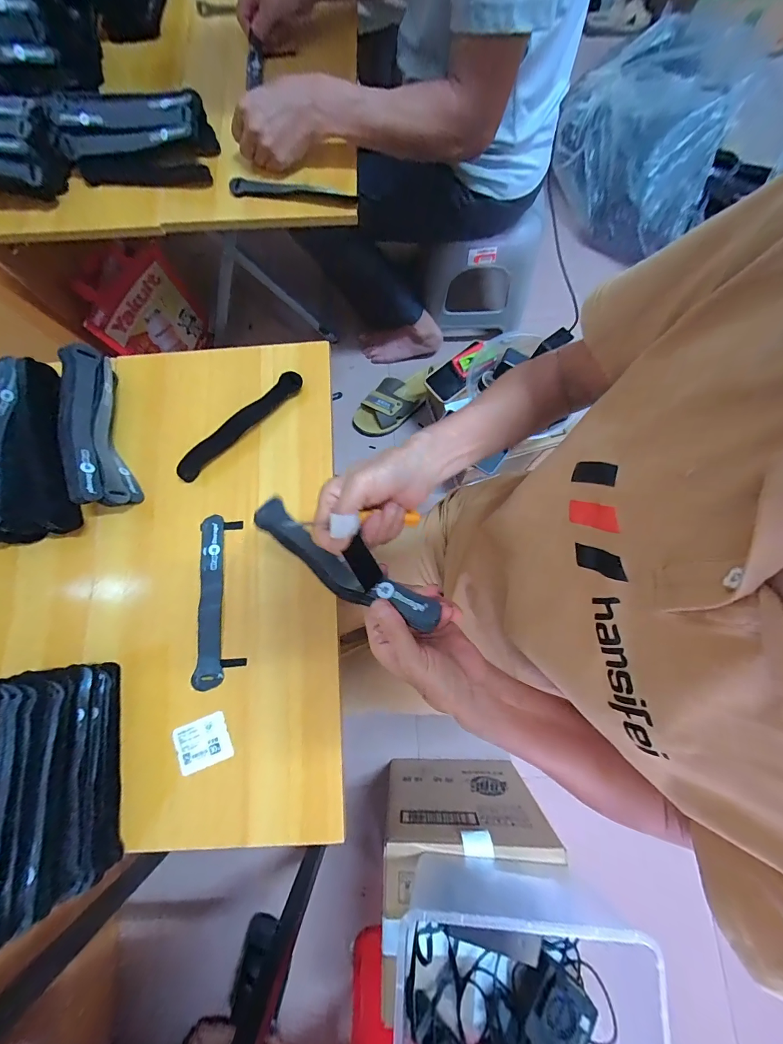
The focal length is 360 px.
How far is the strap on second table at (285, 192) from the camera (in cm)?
53.0
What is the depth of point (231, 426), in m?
0.45
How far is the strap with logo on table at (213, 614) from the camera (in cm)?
42.5
